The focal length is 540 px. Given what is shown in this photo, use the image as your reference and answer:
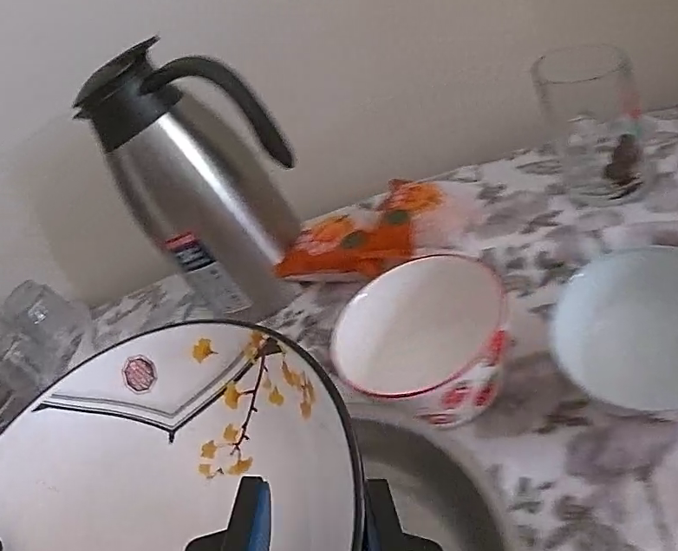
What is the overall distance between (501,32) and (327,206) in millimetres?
282

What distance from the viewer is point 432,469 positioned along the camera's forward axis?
9.46 inches

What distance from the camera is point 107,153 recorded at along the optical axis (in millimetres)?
428

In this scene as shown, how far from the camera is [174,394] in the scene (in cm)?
18.7

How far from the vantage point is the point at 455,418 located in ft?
1.00

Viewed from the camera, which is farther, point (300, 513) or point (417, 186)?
point (417, 186)

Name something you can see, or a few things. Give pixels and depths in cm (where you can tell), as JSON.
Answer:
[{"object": "pale blue bowl", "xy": [648, 330], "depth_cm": 27.5}, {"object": "tray", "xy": [433, 522], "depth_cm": 24.4}, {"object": "red-patterned bowl", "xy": [422, 336], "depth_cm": 38.3}, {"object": "drinking glass", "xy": [591, 122]}]

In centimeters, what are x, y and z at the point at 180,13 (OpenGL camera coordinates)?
(-15.8, 27.9, -49.3)

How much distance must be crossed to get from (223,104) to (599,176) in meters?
0.38

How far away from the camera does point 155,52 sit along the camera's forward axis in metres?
0.52

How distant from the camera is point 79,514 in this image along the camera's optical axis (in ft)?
0.55

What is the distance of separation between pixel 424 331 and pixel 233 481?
247mm

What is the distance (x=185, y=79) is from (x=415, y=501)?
18.56 inches

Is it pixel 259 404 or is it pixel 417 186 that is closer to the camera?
pixel 259 404

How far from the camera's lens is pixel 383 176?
23.39 inches

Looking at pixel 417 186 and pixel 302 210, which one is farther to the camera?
pixel 302 210

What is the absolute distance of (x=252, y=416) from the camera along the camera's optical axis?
0.535 ft

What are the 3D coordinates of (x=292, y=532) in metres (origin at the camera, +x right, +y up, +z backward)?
(-0.012, -0.067, -0.128)
